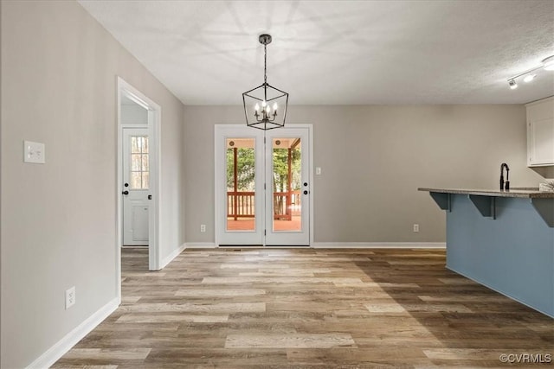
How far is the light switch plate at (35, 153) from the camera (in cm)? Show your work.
Edges: (34, 141), (34, 163)
Actual size ≈ 12.8 cm
Apparent size = 163 - 141 = 22 px
Focal length ≈ 300 px
Distance from the camera = focal length * actual size / apparent size = 300 * 12.8 / 22 = 174.5 cm
